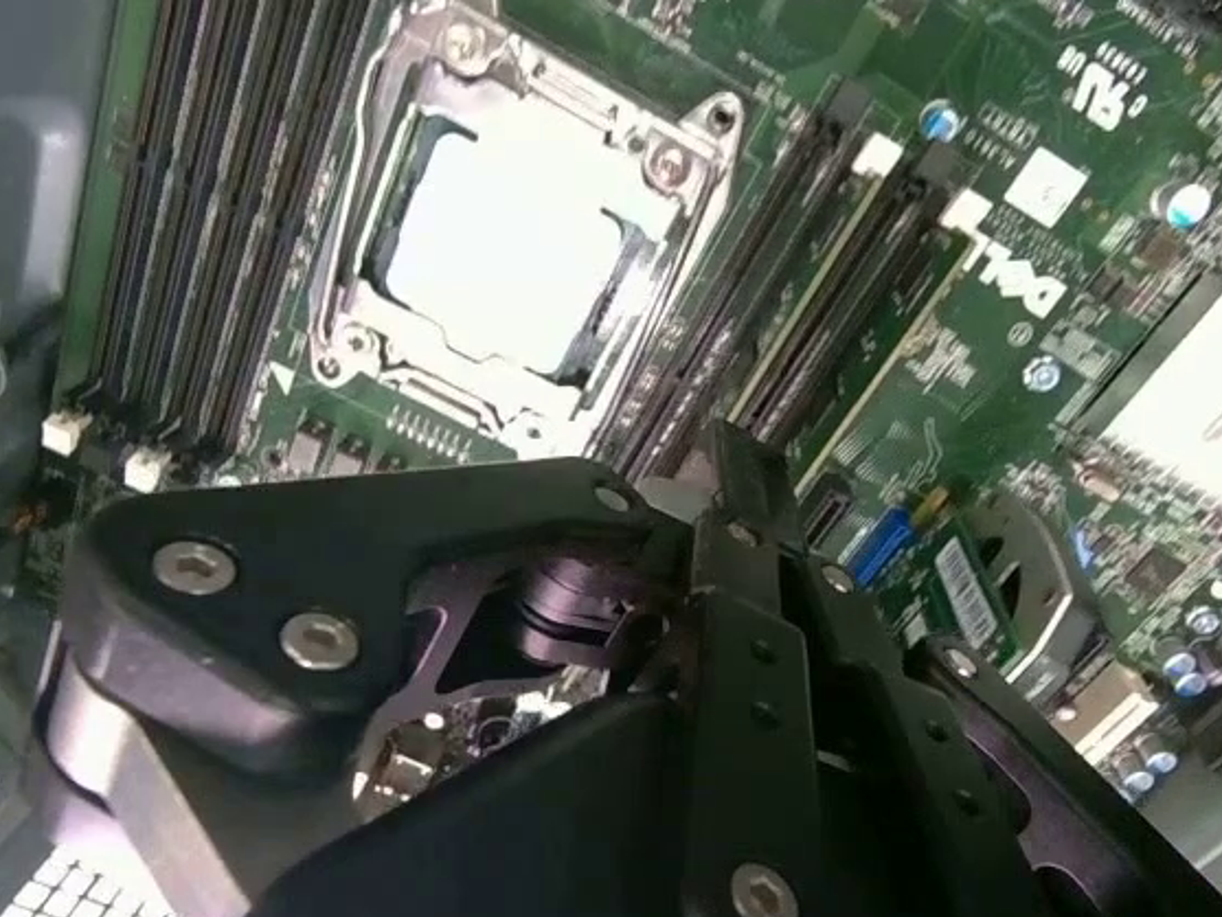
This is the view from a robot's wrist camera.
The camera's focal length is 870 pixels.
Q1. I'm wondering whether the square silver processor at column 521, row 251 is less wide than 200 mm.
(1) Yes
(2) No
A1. 1

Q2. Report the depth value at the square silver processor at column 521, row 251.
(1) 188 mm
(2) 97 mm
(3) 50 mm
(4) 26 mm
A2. 1

